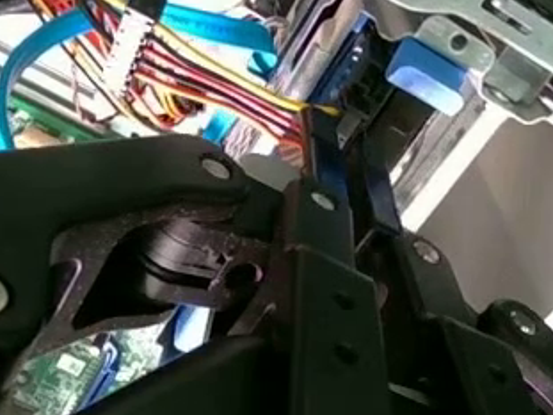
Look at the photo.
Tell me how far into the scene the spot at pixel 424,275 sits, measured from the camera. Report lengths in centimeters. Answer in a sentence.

The distance between the lens and the spot at pixel 424,275 is 12 centimeters.

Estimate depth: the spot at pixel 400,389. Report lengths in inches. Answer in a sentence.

Along the camera's viewing axis, the spot at pixel 400,389 is 4 inches out.

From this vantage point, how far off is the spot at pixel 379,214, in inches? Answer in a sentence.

The distance between the lens and the spot at pixel 379,214 is 5 inches.

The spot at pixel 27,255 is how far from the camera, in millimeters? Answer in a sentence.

The z-distance from the camera to the spot at pixel 27,255 is 77 millimeters.

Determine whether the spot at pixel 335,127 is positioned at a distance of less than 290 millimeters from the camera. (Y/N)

Y

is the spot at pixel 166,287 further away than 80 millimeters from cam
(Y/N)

Y

